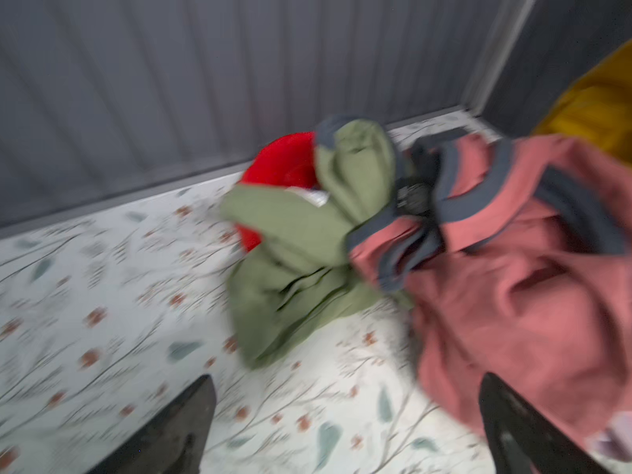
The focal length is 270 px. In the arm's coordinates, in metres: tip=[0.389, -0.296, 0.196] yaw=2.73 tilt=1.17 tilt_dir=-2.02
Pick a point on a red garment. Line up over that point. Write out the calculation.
Red garment: pixel (284, 162)
Spot straight below the gripper: (325, 442)
Gap right in the picture ≈ -0.079 m
Gap up in the picture ≈ 0.338 m
Picture right, in the arm's axes = (cos(yaw), sin(yaw)) = (cos(2.73), sin(2.73)) = (-0.916, 0.400)
Picture up, in the arm's axes = (-sin(yaw), cos(yaw)) = (-0.400, -0.916)
Move = gap right · picture right + gap up · picture up = -0.079 · (-0.916, 0.400) + 0.338 · (-0.400, -0.916) = (-0.063, -0.341) m
Target = tip + move = (0.389, -0.296) + (-0.063, -0.341) = (0.326, -0.637) m
Distance to move = √((-0.063)² + (-0.341)²) = 0.347 m
Lined up to begin with (within 0.02 m)? 0.347 ≥ 0.02, so no
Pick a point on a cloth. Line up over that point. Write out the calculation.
Cloth: pixel (548, 283)
Spot straight below the gripper: (325, 442)
Gap right in the picture ≈ 0.139 m
Gap up in the picture ≈ 0.067 m
Picture right, in the arm's axes = (cos(yaw), sin(yaw)) = (cos(2.73), sin(2.73)) = (-0.916, 0.400)
Picture up, in the arm's axes = (-sin(yaw), cos(yaw)) = (-0.400, -0.916)
Move = gap right · picture right + gap up · picture up = 0.139 · (-0.916, 0.400) + 0.067 · (-0.400, -0.916) = (-0.154, -0.006) m
Target = tip + move = (0.389, -0.296) + (-0.154, -0.006) = (0.235, -0.302) m
Distance to move = √((-0.154)² + (-0.006)²) = 0.154 m
Lined up to begin with (within 0.02 m)? 0.154 ≥ 0.02, so no
